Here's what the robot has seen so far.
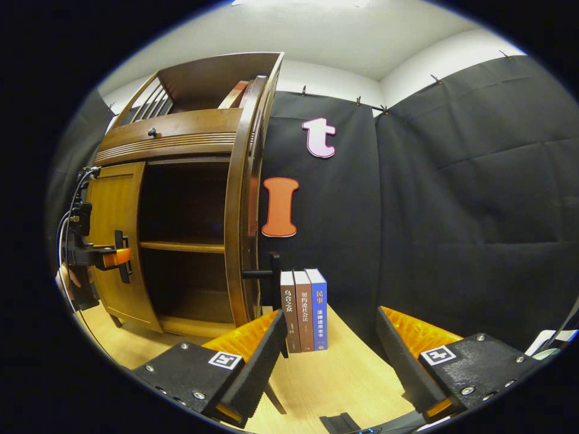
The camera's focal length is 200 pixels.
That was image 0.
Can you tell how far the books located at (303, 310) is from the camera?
Roughly 18.7 inches.
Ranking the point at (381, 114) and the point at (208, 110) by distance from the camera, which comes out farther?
The point at (381, 114).
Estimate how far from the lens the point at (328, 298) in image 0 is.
Roughly 38.1 inches.
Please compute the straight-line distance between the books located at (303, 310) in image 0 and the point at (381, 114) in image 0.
Roughly 55.9 inches.
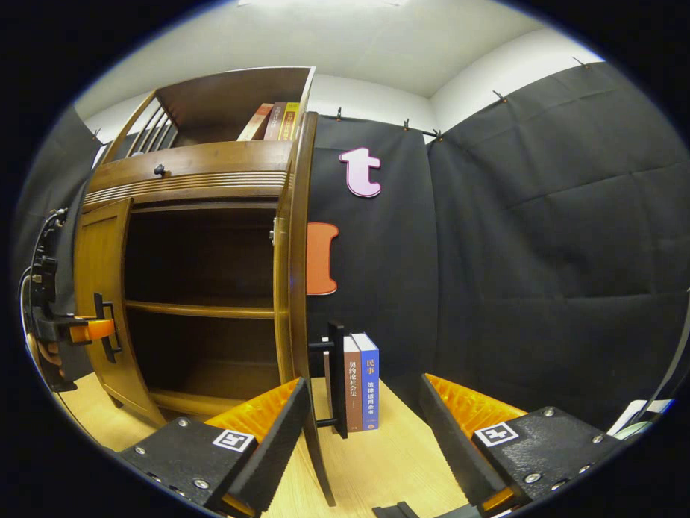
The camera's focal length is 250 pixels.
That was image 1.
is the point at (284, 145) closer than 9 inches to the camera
No.
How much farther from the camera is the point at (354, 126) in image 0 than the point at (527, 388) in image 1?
21.9 inches.
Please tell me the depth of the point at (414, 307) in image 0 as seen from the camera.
Roughly 26.2 inches.
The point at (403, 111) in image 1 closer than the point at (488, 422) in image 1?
No.
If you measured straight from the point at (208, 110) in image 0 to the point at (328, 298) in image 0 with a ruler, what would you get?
Roughly 42.7 inches.
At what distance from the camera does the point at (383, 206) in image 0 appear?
Roughly 39.3 inches.
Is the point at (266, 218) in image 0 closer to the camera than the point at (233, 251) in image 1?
No.
